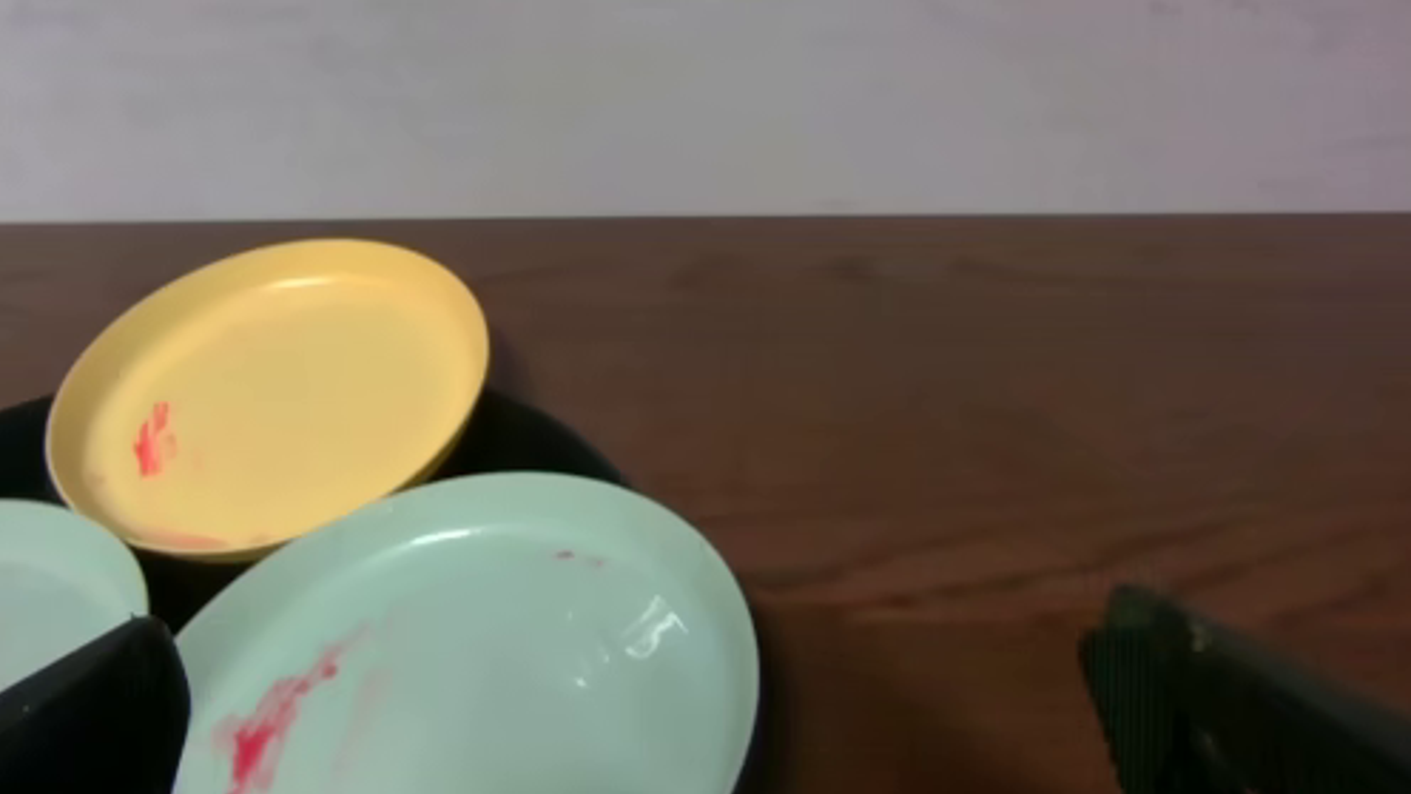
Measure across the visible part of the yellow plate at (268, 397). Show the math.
True size ≈ 17.8 cm
Edge pixels: (59, 486), (472, 303)
Size in pixels = √((472 − 59)² + (486 − 303)²) = 452 px
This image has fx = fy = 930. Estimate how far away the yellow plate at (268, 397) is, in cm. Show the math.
Distance = focal length × true size ÷ size in pixels = 930 × 17.8 ÷ 452 = 36.6 cm
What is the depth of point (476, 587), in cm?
31.3
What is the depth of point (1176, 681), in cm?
8.1
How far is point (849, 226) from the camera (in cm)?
59.6
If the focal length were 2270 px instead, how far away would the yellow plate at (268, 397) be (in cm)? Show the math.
Distance = focal length × true size ÷ size in pixels = 2270 × 17.8 ÷ 452 = 89.4 cm
